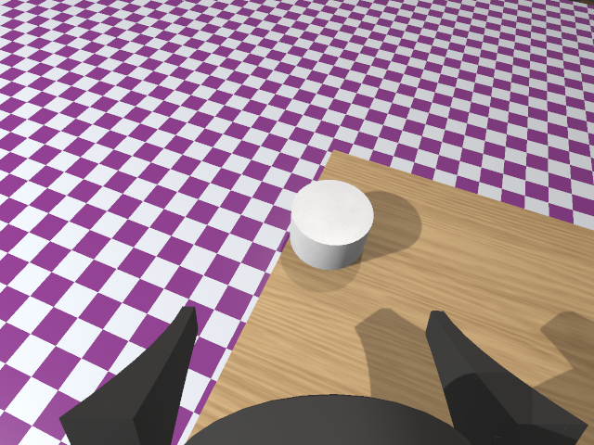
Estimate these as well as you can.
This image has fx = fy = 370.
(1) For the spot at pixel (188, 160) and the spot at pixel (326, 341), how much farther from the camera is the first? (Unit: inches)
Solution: 3.2 in.
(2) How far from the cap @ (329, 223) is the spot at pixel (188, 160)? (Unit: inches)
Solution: 5.4 in.
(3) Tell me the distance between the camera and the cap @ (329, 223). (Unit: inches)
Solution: 8.9 in.
